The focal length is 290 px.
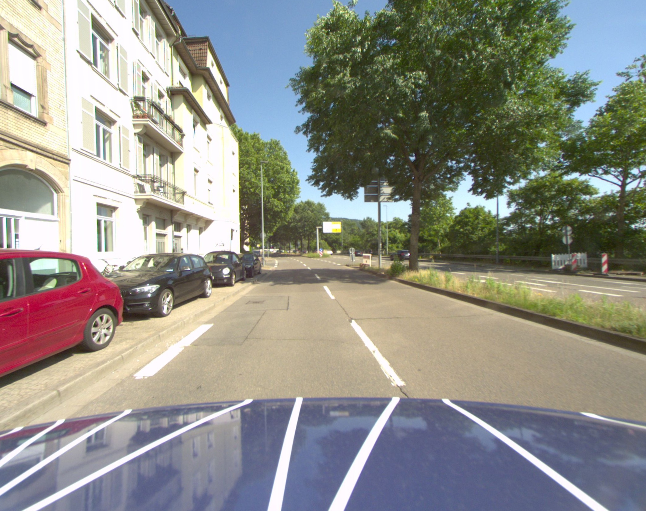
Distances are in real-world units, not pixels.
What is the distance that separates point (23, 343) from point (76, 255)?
8.28 metres

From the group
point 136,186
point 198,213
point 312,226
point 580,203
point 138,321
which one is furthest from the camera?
point 312,226

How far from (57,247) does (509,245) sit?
3518cm

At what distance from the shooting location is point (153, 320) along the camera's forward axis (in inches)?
229

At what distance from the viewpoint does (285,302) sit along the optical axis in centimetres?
922

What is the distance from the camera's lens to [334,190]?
45.2 feet

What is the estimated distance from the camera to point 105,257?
1087 centimetres

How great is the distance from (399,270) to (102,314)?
12567mm

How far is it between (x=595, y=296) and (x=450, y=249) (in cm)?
3002

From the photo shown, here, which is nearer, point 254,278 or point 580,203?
point 254,278

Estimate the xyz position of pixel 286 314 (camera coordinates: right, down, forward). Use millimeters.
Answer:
(-1025, 1569, 7518)

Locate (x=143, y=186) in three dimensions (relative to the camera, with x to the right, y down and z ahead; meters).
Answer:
(-8.98, -3.44, 13.45)

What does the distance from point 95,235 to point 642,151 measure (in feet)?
101

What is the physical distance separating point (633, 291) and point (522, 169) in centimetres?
647

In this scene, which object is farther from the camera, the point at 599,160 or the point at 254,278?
the point at 599,160

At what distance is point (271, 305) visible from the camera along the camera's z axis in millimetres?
8734

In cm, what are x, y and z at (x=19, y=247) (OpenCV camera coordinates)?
(-861, -22, 734)

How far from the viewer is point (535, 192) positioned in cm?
2502

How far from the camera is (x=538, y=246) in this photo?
26.3 meters

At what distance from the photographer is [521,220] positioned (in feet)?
91.4

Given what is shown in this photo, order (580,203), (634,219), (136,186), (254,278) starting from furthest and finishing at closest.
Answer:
(580,203) > (634,219) > (254,278) > (136,186)

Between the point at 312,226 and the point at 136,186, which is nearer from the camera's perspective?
the point at 136,186

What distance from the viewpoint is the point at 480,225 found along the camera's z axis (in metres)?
33.5
